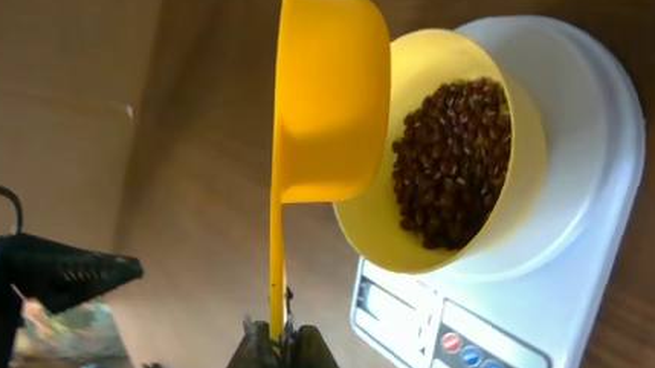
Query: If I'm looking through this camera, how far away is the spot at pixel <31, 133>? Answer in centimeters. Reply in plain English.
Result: From where the picture was taken, the spot at pixel <31, 133> is about 83.7 centimeters away.
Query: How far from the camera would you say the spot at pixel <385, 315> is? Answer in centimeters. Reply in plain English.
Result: From the viewpoint of this photo, the spot at pixel <385, 315> is 33.7 centimeters away.
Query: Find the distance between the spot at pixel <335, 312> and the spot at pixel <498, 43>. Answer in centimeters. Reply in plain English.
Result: The actual distance between the spot at pixel <335, 312> and the spot at pixel <498, 43> is close to 24.2 centimeters.
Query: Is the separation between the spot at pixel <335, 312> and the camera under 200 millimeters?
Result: no
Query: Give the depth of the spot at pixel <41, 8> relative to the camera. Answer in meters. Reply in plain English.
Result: The camera is separated from the spot at pixel <41, 8> by 0.793 meters.
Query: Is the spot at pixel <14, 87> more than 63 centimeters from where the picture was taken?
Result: yes
